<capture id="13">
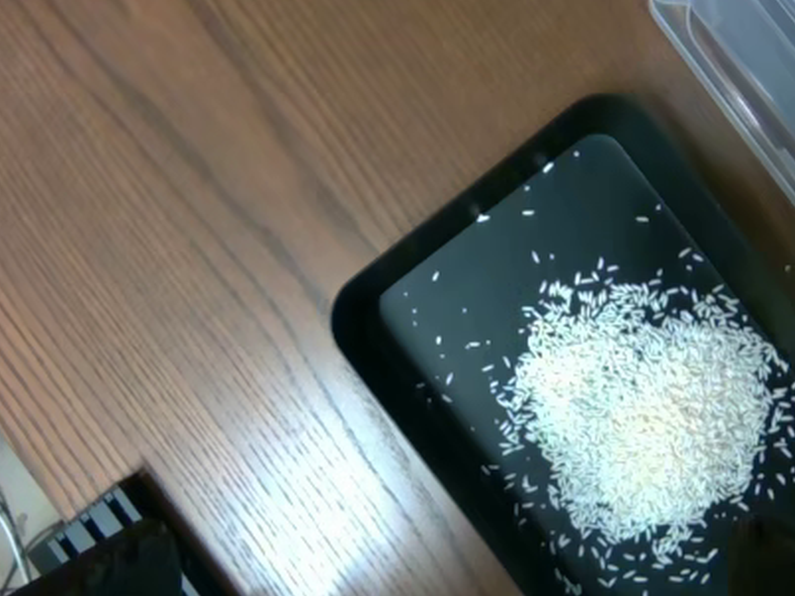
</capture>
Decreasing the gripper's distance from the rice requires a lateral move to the right.
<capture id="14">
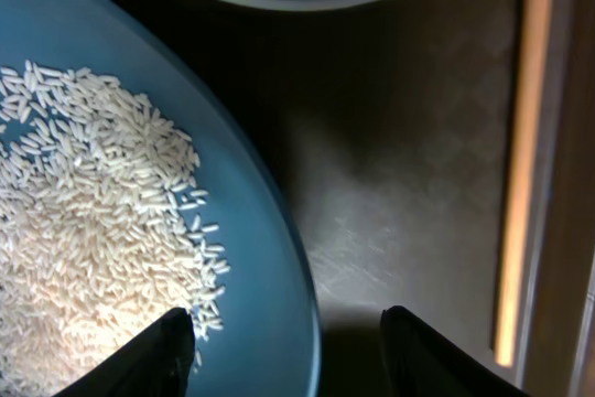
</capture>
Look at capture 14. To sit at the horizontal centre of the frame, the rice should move right.
